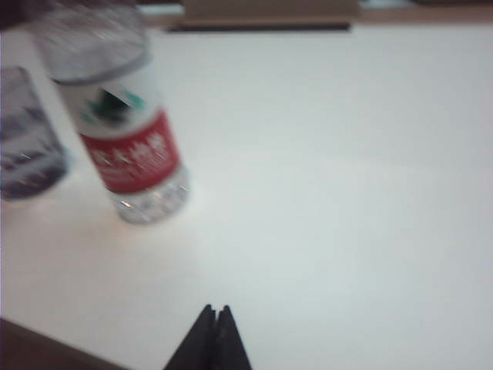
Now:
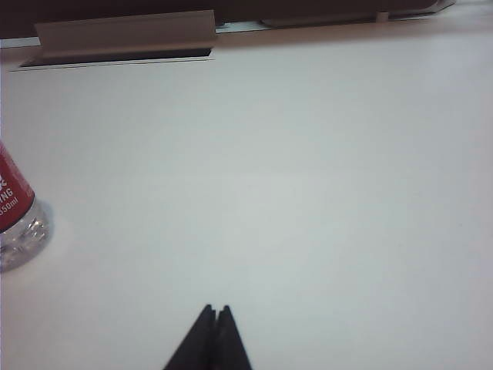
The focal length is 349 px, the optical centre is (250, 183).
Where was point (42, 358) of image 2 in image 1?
[176, 321]
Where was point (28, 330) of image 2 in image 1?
[164, 289]
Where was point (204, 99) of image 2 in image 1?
[345, 78]
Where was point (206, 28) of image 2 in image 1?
[349, 3]
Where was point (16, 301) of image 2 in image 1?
[155, 257]
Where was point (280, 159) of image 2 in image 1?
[437, 156]
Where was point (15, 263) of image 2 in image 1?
[156, 220]
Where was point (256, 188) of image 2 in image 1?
[406, 187]
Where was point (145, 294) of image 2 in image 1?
[278, 281]
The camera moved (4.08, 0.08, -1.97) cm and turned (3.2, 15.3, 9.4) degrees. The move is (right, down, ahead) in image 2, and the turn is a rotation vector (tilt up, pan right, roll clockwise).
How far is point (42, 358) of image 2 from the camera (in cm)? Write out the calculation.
In image 1: (176, 321)
Lens distortion: small
Without the rotation = (176, 321) rotated by (-3.2, -15.3, -9.4) degrees = (96, 378)
Parallax in x = 96 - 42 = 54 px
Pixels from centre = 96 - 250 = -154 px
Depth = (focal length × move right - pixels from centre × move ahead) / parallax = (349 × 4.08 - (-154) × (-1.97)) / 54 = (1423.92 - 303.38) / 54 = 1120.54 / 54 = 20.8 cm
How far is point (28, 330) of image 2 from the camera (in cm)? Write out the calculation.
In image 1: (164, 289)
Lens distortion: small
Without the rotation = (164, 289) rotated by (-3.2, -15.3, -9.4) degrees = (76, 346)
Parallax in x = 76 - 28 = 48 px
Pixels from centre = 76 - 250 = -174 px
Depth = (focal length × move right - pixels from centre × move ahead) / parallax = (349 × 4.08 - (-174) × (-1.97)) / 48 = (1423.92 - 342.78) / 48 = 1081.14 / 48 = 22.5 cm
